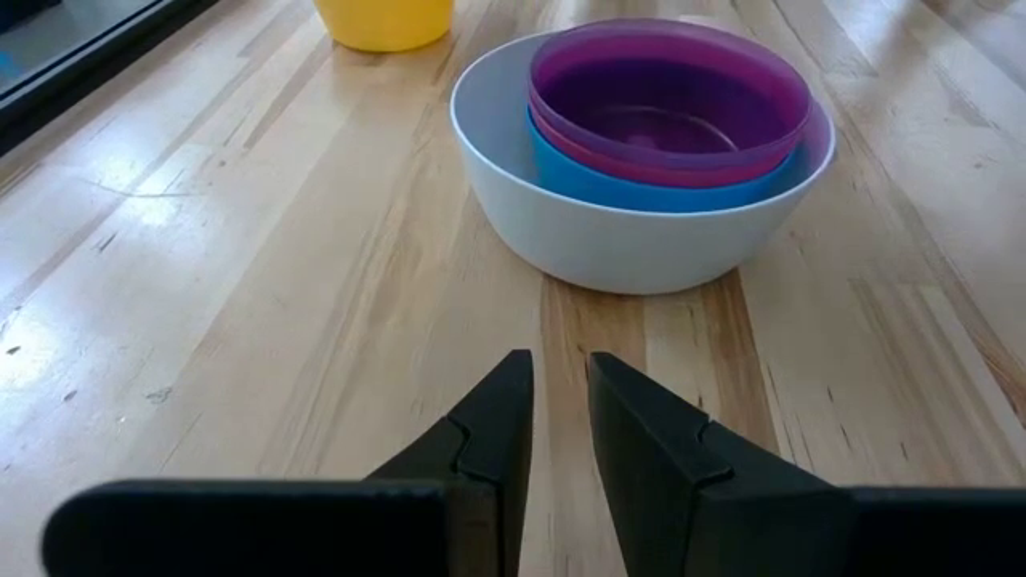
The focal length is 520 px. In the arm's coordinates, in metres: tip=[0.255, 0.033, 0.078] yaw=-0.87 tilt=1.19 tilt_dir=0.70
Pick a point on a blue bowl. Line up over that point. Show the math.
Blue bowl: pixel (574, 181)
Where the gripper would land: (550, 536)
Gap right in the image: about 0.012 m
Gap up in the image: about 0.112 m
Image right, in the arm's axes = (cos(yaw), sin(yaw)) = (cos(-0.87), sin(-0.87)) = (0.645, -0.764)
Image up, in the arm's axes = (-sin(yaw), cos(yaw)) = (0.764, 0.645)
Move = gap right * image right + gap up * image up = 0.012 * (0.645, -0.764) + 0.112 * (0.764, 0.645) = (0.093, 0.063) m
New position = tip + move = (0.255, 0.033) + (0.093, 0.063) = (0.348, 0.096) m
Length of the move = sqrt(0.093^2 + 0.063^2) = 0.112 m
Lined up before the move (within 0.02 m)? 0.112 >= 0.02, so no
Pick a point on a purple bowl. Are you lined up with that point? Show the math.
Purple bowl: pixel (661, 90)
Where the gripper would land: (550, 536)
Gap right in the image: about 0.066 m
Gap up in the image: about 0.209 m
Image right, in the arm's axes = (cos(yaw), sin(yaw)) = (cos(-0.87), sin(-0.87)) = (0.645, -0.764)
Image up, in the arm's axes = (-sin(yaw), cos(yaw)) = (0.764, 0.645)
Move = gap right * image right + gap up * image up = 0.066 * (0.645, -0.764) + 0.209 * (0.764, 0.645) = (0.202, 0.084) m
New position = tip + move = (0.255, 0.033) + (0.202, 0.084) = (0.457, 0.117) m
Length of the move = sqrt(0.202^2 + 0.084^2) = 0.219 m
Lined up (within 0.02 m)? 0.219 >= 0.02, so no
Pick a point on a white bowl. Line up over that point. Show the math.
White bowl: pixel (611, 249)
Where the gripper would land: (550, 536)
Gap right in the image: about 0.024 m
Gap up in the image: about 0.083 m
Image right, in the arm's axes = (cos(yaw), sin(yaw)) = (cos(-0.87), sin(-0.87)) = (0.645, -0.764)
Image up, in the arm's axes = (-sin(yaw), cos(yaw)) = (0.764, 0.645)
Move = gap right * image right + gap up * image up = 0.024 * (0.645, -0.764) + 0.083 * (0.764, 0.645) = (0.079, 0.035) m
New position = tip + move = (0.255, 0.033) + (0.079, 0.035) = (0.334, 0.068) m
Length of the move = sqrt(0.079^2 + 0.035^2) = 0.086 m
Lined up before the move (within 0.02 m)? 0.086 >= 0.02, so no
